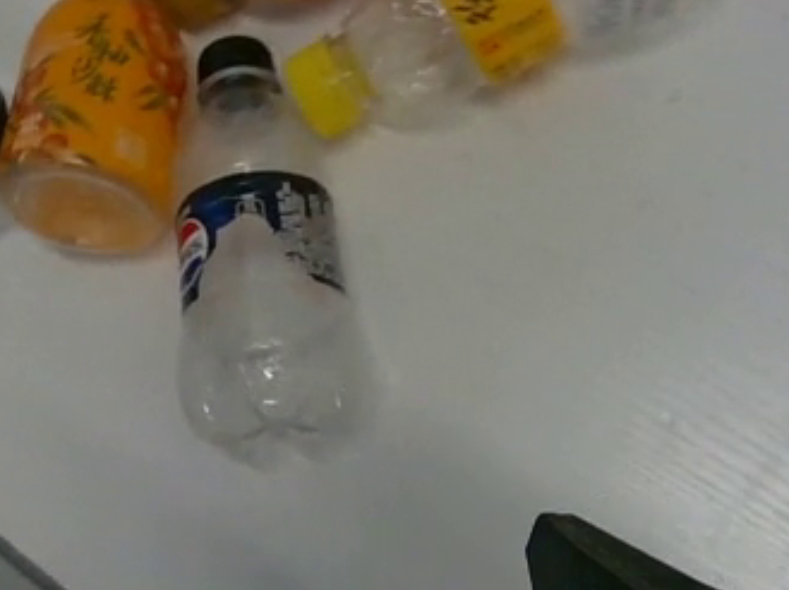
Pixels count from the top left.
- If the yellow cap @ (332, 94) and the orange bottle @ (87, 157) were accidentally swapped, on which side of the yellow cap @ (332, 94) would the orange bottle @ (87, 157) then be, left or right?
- right
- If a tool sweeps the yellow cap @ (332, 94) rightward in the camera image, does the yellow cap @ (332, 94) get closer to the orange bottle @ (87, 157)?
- no
